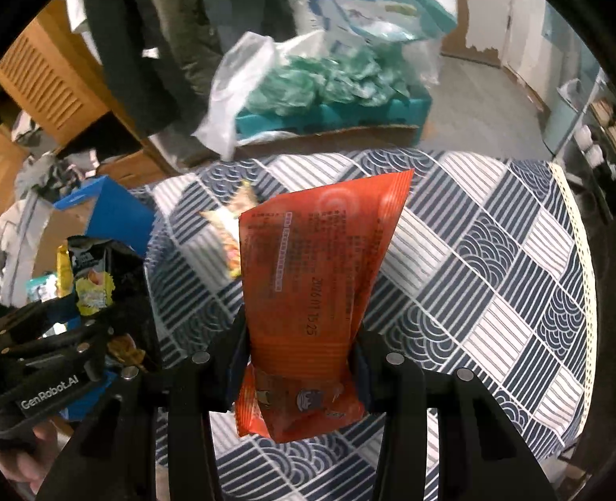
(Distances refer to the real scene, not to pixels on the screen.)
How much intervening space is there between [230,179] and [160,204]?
128mm

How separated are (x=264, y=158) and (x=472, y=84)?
1.277m

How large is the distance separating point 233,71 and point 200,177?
21.9 centimetres

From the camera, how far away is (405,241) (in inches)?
9.49

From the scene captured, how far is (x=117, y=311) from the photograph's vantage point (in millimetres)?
105

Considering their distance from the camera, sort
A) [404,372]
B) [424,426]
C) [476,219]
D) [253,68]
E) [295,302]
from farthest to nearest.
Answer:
1. [253,68]
2. [476,219]
3. [295,302]
4. [404,372]
5. [424,426]

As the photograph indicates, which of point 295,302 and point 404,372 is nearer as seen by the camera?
point 404,372

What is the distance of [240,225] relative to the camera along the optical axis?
111 mm

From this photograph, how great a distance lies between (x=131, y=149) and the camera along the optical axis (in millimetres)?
702

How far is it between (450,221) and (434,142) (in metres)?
0.666

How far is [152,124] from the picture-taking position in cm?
42.1

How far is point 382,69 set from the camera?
0.268m

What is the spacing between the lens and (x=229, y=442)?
18.2 centimetres

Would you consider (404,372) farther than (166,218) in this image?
No

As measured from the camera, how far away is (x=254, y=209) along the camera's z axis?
0.366 feet

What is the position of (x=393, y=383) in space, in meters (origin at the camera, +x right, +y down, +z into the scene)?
(0.028, 0.043, 0.067)

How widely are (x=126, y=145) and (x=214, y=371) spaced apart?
1041 mm

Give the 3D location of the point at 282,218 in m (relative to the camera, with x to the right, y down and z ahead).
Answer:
(-0.011, -0.014, 0.106)

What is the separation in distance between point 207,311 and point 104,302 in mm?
145

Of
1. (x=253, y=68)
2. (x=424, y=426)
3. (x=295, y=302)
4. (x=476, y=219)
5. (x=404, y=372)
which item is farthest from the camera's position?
(x=253, y=68)

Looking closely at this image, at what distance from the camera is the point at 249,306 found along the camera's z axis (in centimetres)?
9.8

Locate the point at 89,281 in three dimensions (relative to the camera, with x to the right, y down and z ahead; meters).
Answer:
(-0.138, 0.020, 0.108)
